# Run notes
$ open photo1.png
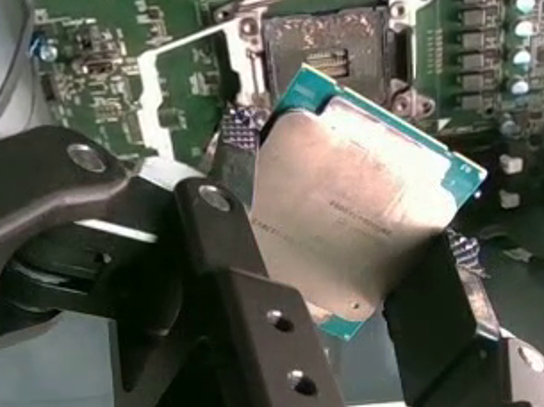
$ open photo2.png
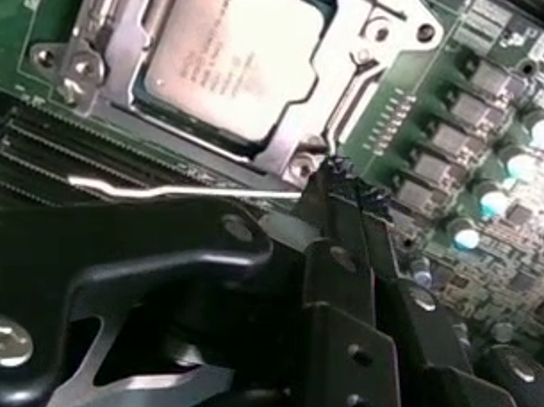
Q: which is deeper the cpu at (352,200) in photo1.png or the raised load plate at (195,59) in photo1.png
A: The raised load plate
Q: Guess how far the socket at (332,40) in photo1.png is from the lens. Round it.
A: Approx. 0.34 m
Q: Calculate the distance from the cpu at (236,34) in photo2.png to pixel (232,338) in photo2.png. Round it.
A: Approx. 0.11 m
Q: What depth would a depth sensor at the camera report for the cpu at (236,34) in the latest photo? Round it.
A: Approx. 0.20 m
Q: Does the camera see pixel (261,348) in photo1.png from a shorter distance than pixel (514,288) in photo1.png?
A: Yes
